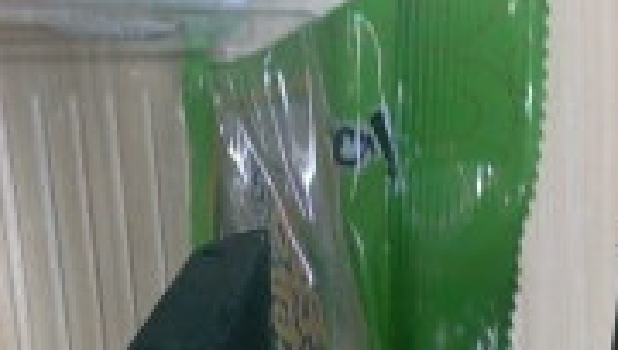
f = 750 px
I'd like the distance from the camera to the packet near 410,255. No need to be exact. 11 cm
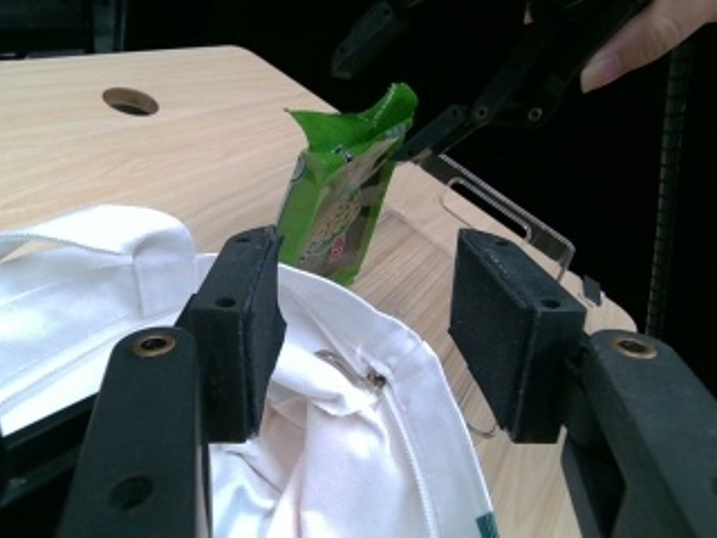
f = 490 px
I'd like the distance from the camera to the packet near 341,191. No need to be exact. 26 cm
